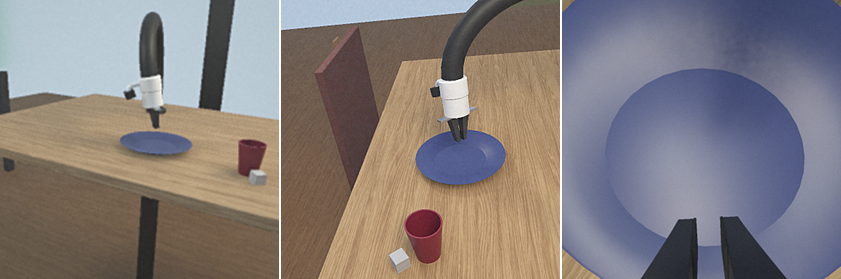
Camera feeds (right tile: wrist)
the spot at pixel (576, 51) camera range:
5.1 in
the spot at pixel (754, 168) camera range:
6.3 in
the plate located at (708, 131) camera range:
6.0 in
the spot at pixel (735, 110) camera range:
5.7 in
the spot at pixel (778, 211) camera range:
6.7 in
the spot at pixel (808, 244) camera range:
6.6 in
